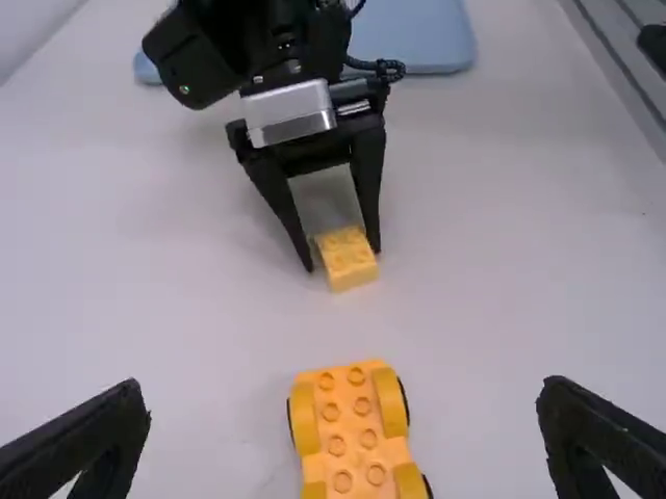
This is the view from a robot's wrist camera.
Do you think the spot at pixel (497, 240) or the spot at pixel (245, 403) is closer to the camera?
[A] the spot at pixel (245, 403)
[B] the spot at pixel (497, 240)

A

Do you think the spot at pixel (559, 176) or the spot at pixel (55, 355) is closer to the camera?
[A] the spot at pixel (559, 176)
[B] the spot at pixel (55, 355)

B

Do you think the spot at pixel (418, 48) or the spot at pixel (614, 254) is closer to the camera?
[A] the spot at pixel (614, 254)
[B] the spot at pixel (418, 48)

A

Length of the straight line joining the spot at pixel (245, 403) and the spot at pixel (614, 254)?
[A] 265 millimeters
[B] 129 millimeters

A

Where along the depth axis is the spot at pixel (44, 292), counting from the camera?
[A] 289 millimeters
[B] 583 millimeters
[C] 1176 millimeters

A

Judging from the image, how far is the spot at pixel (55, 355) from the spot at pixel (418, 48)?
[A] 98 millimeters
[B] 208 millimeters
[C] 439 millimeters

C

